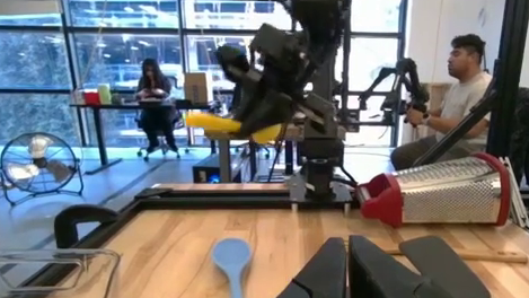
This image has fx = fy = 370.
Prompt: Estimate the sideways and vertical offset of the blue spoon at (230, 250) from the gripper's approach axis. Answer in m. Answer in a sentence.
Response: The in-plane displacement from the gripper axis to the blue spoon at (230, 250) amounts to 0.134 m to the left and 0.208 m down.

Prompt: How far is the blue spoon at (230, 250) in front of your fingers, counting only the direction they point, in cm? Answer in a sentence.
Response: Along the tool axis, the blue spoon at (230, 250) sits beyond the tool tip by 37.4 cm.

